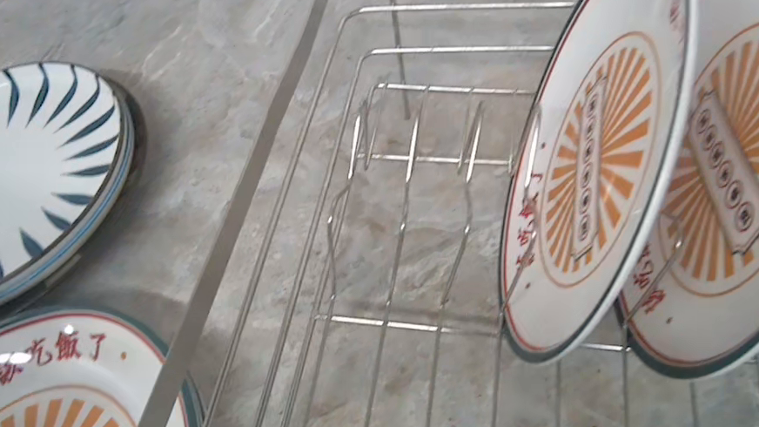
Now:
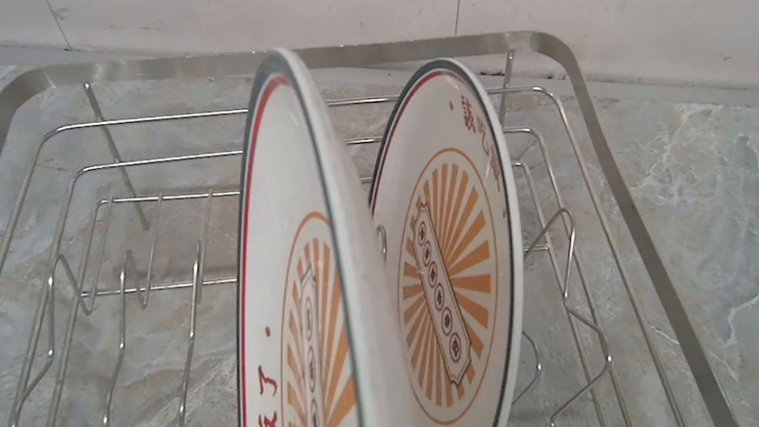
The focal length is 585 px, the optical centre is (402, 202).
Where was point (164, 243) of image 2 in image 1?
[430, 127]
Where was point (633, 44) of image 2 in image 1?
out of view
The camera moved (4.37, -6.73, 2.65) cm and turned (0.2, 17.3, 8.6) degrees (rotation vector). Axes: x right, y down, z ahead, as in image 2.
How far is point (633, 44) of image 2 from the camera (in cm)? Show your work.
Match in image 1: out of view, so can't triangulate
Depth ~ 47.6 cm
